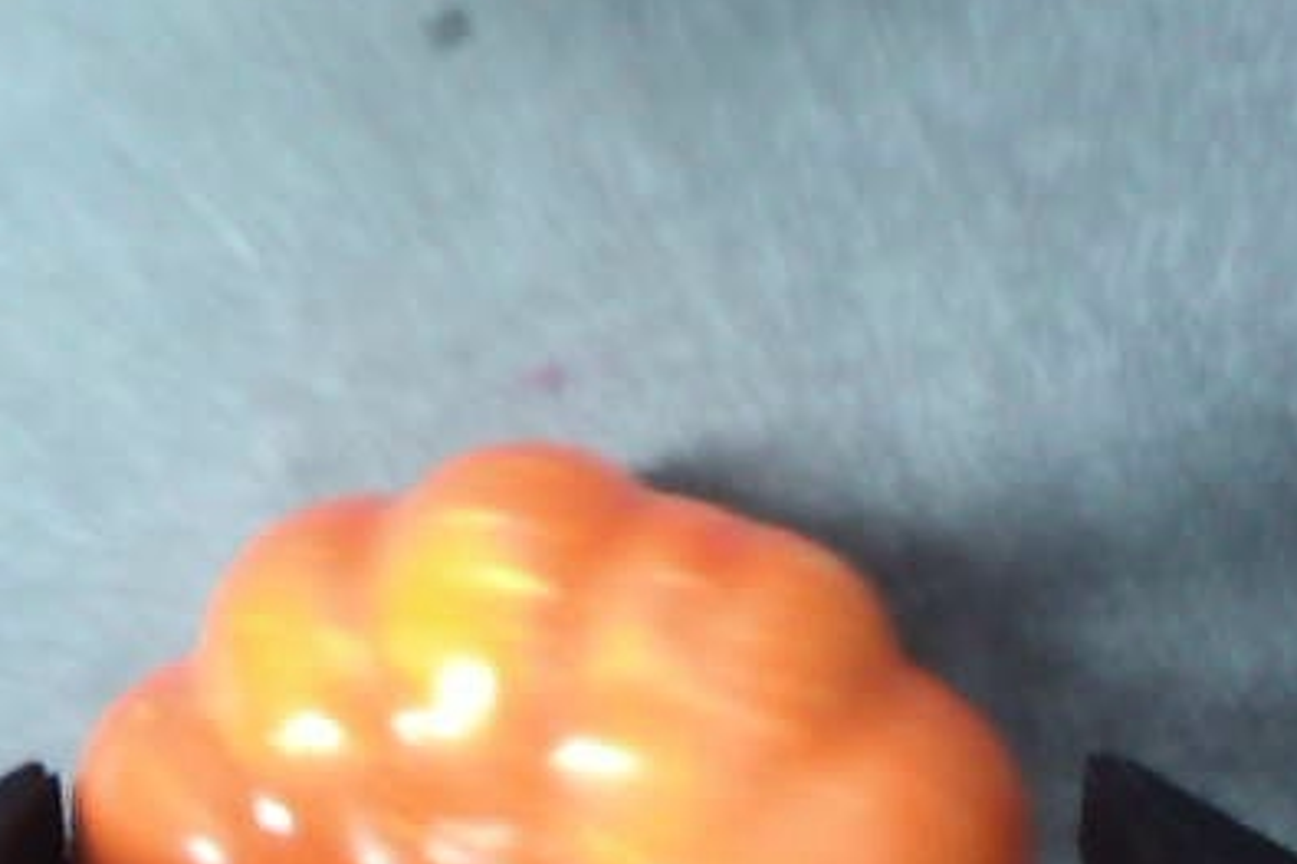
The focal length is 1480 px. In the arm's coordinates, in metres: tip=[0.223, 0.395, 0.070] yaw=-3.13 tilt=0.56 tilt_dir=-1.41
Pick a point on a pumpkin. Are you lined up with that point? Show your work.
Pumpkin: pixel (549, 684)
Going straight down, the gripper lands at: (586, 808)
Offset right in the image ≈ -0.002 m
Offset up in the image ≈ 0.010 m
Image right, in the arm's axes = (cos(yaw), sin(yaw)) = (cos(-3.13), sin(-3.13)) = (-1.000, -0.012)
Image up, in the arm's axes = (-sin(yaw), cos(yaw)) = (0.012, -1.000)
Move = offset right × image right + offset up × image up = -0.002 × (-1.000, -0.012) + 0.010 × (0.012, -1.000) = (0.002, -0.010) m
Target = tip + move = (0.223, 0.395) + (0.002, -0.010) = (0.225, 0.385) m
Distance to move = √(0.002² + (-0.010)²) = 0.010 m
Lined up (within 0.02 m)? 0.010 < 0.02, so yes
